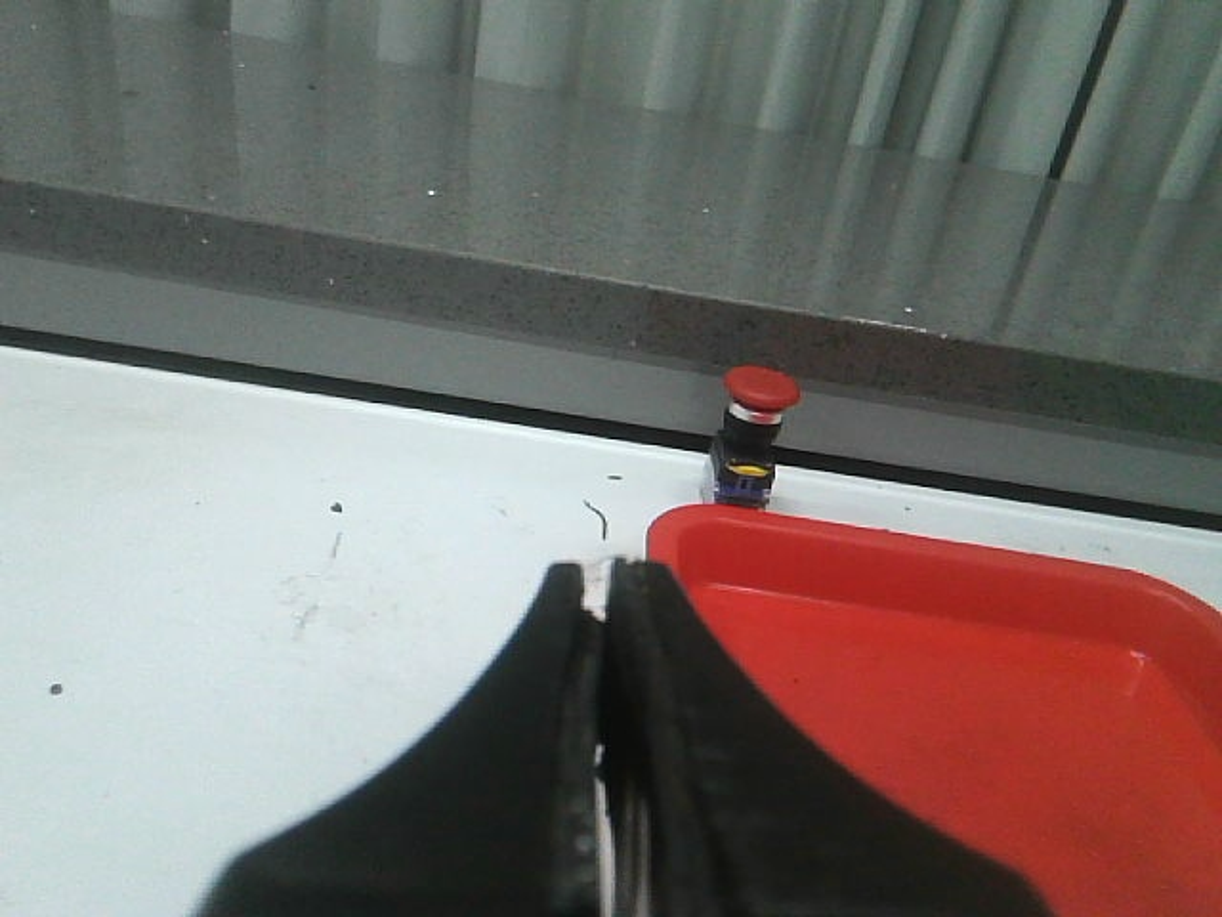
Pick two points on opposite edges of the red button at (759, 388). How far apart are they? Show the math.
Actual size ≈ 3.7 cm
Edge pixels: (723, 382), (799, 395)
Size in pixels = √((799 - 723)² + (395 - 382)²) = 77 px
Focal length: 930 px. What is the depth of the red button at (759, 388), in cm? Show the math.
Depth = focal length × actual size / size in pixels = 930 × 3.7 / 77 = 44.7 cm
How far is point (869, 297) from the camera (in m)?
0.559
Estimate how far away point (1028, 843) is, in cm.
32.7
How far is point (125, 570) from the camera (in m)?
0.379
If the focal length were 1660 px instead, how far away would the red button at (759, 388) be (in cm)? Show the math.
Depth = focal length × actual size / size in pixels = 1660 × 3.7 / 77 = 79.8 cm
